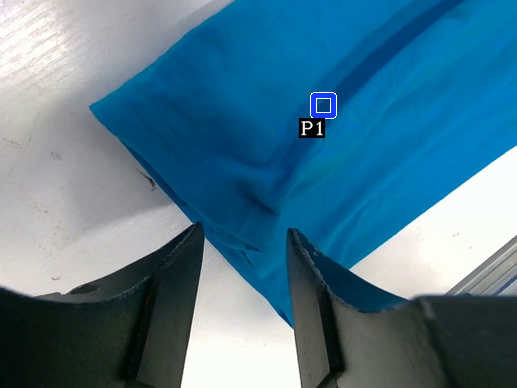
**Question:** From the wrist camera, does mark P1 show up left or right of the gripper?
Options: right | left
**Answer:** right

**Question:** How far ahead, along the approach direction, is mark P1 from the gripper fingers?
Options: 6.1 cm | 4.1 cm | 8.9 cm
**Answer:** 6.1 cm

